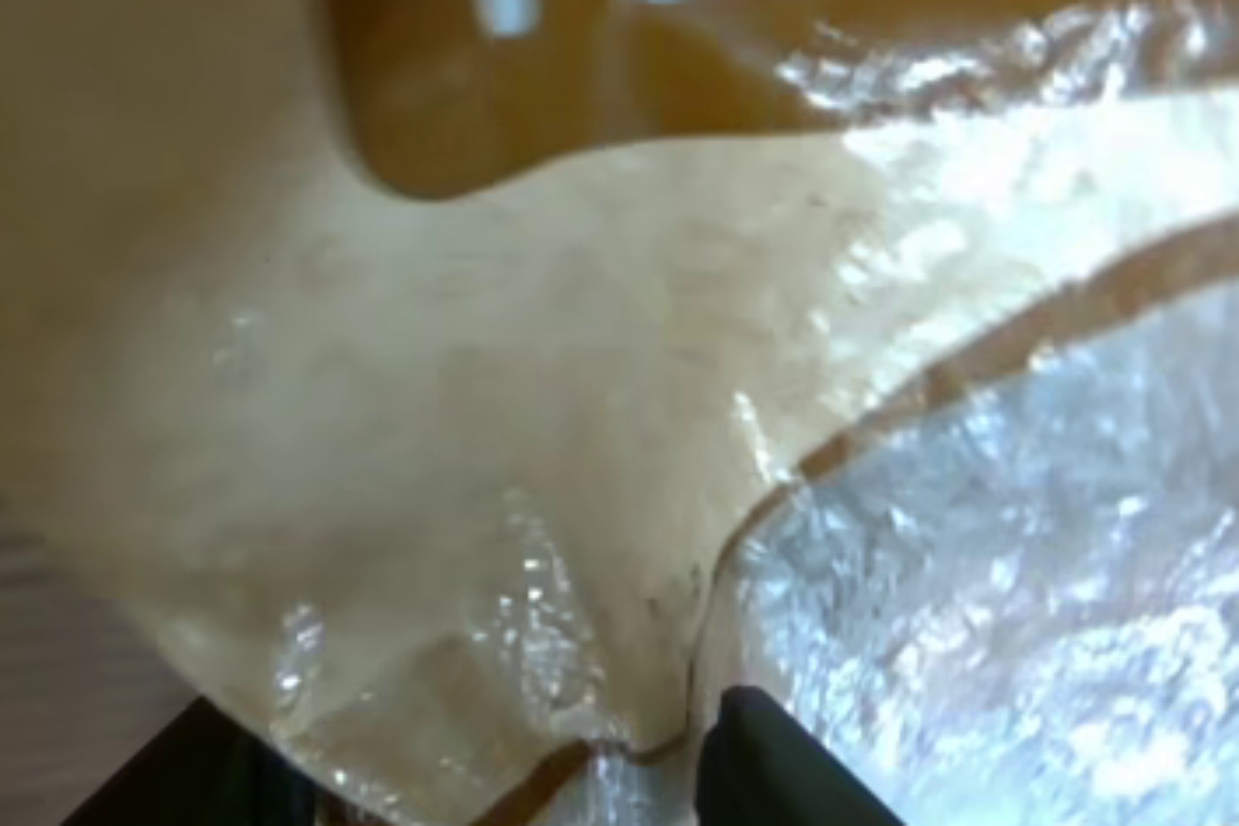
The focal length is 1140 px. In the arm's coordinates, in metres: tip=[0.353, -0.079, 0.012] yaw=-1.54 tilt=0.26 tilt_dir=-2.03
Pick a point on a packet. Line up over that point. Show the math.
Packet: at (677, 197)
Going straight down, the gripper lands at: (454, 623)
Error right in the picture ≈ 0.023 m
Error up in the picture ≈ 0.035 m
Picture right, in the arm's axes = (cos(yaw), sin(yaw)) = (cos(-1.54), sin(-1.54)) = (0.031, -1.000)
Picture up, in the arm's axes = (-sin(yaw), cos(yaw)) = (1.000, 0.031)
Move = error right × picture right + error up × picture up = 0.023 × (0.031, -1.000) + 0.035 × (1.000, 0.031) = (0.036, -0.022) m
Target = tip + move = (0.353, -0.079) + (0.036, -0.022) = (0.389, -0.101) m
Length of the move = √(0.036² + (-0.022)²) = 0.042 m
Lined up already (within 0.02 m)? 0.042 ≥ 0.02, so no
